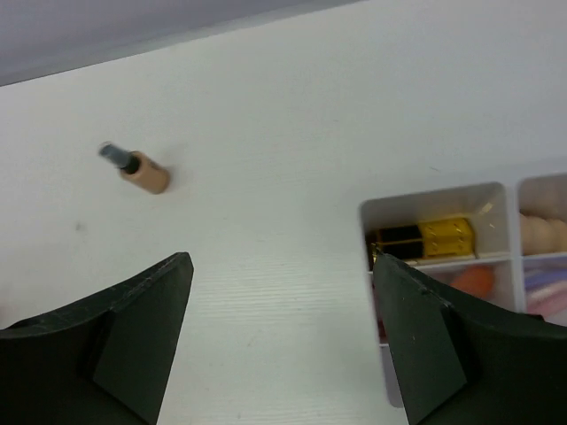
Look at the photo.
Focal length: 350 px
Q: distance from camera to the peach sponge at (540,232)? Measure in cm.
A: Depth: 26 cm.
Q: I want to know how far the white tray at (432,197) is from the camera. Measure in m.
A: It's 0.24 m away.
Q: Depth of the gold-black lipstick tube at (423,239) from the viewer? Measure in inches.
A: Close to 11 in.
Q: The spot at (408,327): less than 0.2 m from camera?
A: Yes
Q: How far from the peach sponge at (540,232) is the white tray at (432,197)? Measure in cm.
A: About 10 cm.
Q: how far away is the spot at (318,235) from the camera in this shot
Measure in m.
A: 0.37 m, roughly.
